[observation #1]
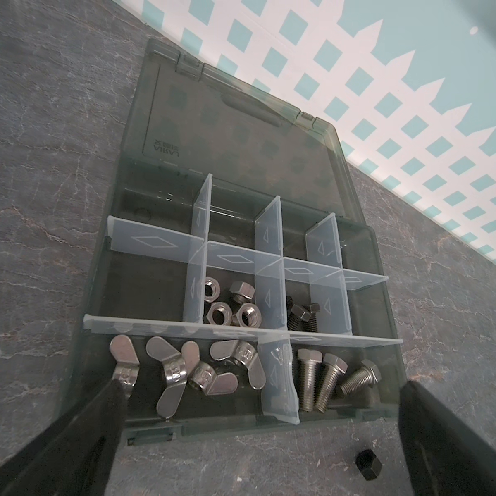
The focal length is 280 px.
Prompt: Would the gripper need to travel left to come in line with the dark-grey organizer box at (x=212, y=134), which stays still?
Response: Yes

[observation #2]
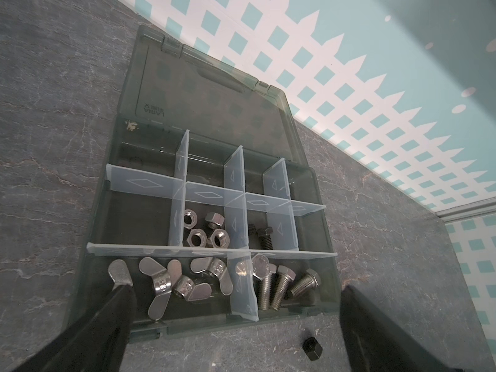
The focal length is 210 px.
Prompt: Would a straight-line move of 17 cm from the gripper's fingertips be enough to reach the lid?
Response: No

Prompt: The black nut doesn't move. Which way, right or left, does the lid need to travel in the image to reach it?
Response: Right

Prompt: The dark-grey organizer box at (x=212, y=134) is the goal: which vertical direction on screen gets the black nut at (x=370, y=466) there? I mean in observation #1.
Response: Up

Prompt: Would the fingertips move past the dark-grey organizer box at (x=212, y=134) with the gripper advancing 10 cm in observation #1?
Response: No

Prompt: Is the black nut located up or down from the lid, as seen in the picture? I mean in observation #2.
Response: Down

